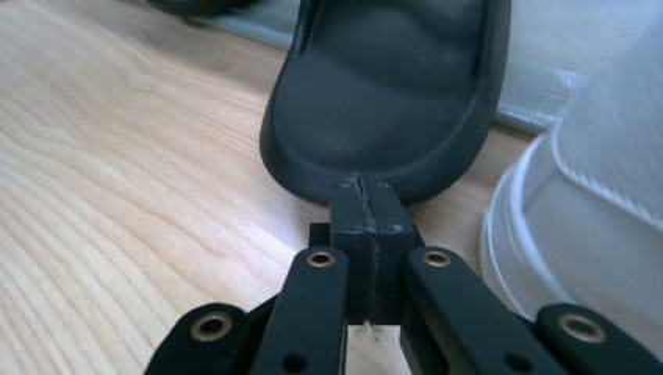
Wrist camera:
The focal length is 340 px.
depth of the white sneaker at pixel [594, 235] 72 mm
Can you tell me whether pixel [557, 71] or the black slipper at pixel [391, 94] is closer to the camera? the black slipper at pixel [391, 94]
ok so pixel [347, 146] and pixel [413, 211], which one is further away from the camera in this shot pixel [413, 211]
Tell me the distance from the camera to pixel [269, 235]. 152 mm
From the camera, how far is pixel [69, 191]? 183 mm
